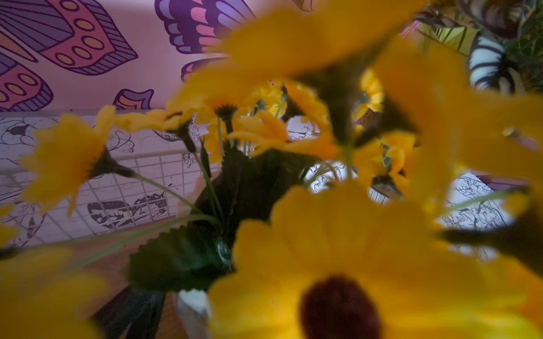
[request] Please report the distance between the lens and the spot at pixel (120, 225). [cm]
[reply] about 15.9 cm
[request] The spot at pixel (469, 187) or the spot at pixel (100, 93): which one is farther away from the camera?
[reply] the spot at pixel (469, 187)
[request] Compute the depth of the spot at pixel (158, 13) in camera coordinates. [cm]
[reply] about 21.8 cm
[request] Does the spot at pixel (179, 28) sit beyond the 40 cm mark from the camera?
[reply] no
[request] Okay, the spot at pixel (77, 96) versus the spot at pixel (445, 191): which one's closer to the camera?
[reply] the spot at pixel (445, 191)
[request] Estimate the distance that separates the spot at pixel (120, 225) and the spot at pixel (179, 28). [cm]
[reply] about 22.1 cm
